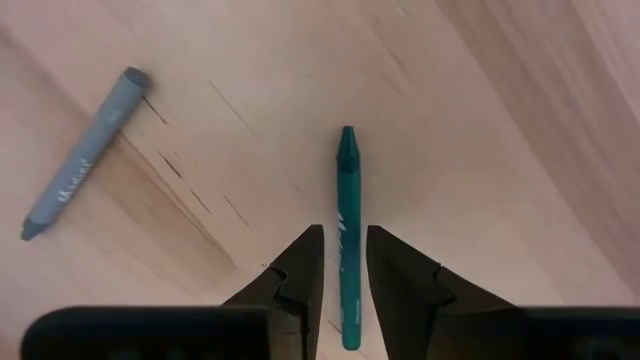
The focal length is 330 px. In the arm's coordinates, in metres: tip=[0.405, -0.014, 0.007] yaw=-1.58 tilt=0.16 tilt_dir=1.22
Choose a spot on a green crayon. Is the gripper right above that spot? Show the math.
Green crayon: pixel (346, 232)
Going straight down, the gripper lands at: (349, 231)
Error right in the image ≈ -0.001 m
Error up in the image ≈ -0.001 m
Image right, in the arm's axes = (cos(yaw), sin(yaw)) = (cos(-1.58), sin(-1.58)) = (-0.009, -1.000)
Image up, in the arm's axes = (-sin(yaw), cos(yaw)) = (1.000, -0.009)
Move = error right × image right + error up × image up = -0.001 × (-0.009, -1.000) + (-0.001) × (1.000, -0.009) = (-0.001, 0.001) m
Goal = tip + move = (0.405, -0.014) + (-0.001, 0.001) = (0.404, -0.013) m
Length of the move = √((-0.001)² + 0.001²) = 0.001 m
Lined up (within 0.02 m)? 0.001 < 0.02, so yes
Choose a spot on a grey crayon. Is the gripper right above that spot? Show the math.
Grey crayon: pixel (82, 166)
Going straight down, the gripper lands at: (349, 231)
Error right in the image ≈ -0.099 m
Error up in the image ≈ 0.020 m
Image right, in the arm's axes = (cos(yaw), sin(yaw)) = (cos(-1.58), sin(-1.58)) = (-0.009, -1.000)
Image up, in the arm's axes = (-sin(yaw), cos(yaw)) = (1.000, -0.009)
Move = error right × image right + error up × image up = -0.099 × (-0.009, -1.000) + 0.020 × (1.000, -0.009) = (0.021, 0.099) m
Goal = tip + move = (0.405, -0.014) + (0.021, 0.099) = (0.426, 0.085) m
Length of the move = √(0.021² + 0.099²) = 0.101 m
Lined up (within 0.02 m)? 0.101 ≥ 0.02, so no
